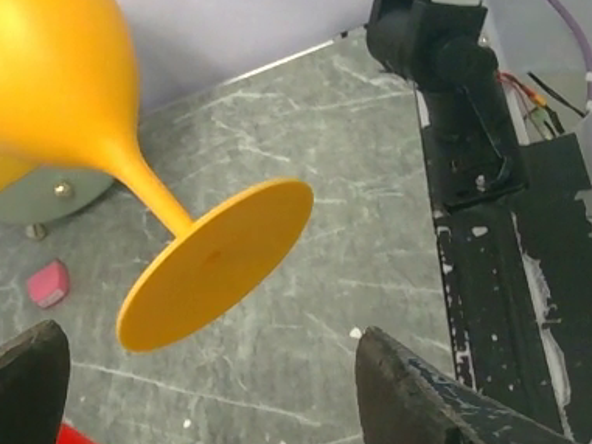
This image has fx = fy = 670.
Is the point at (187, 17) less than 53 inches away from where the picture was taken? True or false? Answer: True
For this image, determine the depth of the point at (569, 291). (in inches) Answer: About 19.1 inches
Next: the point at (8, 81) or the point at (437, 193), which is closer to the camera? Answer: The point at (8, 81)
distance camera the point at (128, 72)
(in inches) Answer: About 9.1 inches
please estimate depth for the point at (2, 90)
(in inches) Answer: About 8.4 inches
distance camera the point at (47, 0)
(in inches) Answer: About 8.6 inches
